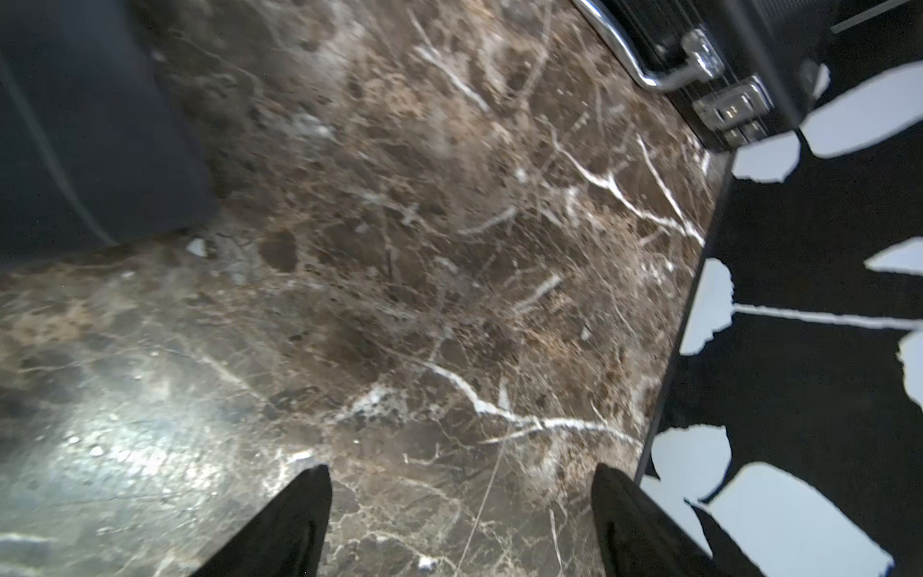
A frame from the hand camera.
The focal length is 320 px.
In 3D, how far are the fingertips from the black latched case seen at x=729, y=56? 29.6 centimetres
